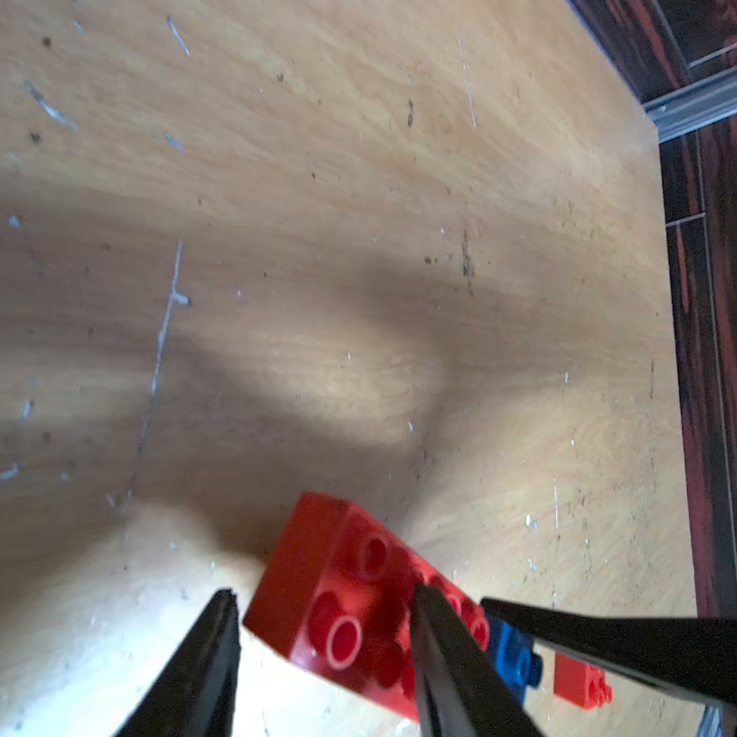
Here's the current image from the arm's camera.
Q: Give the end-effector-frame move to the red toy brick at (580, 682), all three parts. Answer in a sentence.
A: Travel 163 mm right, 189 mm down and 86 mm forward.
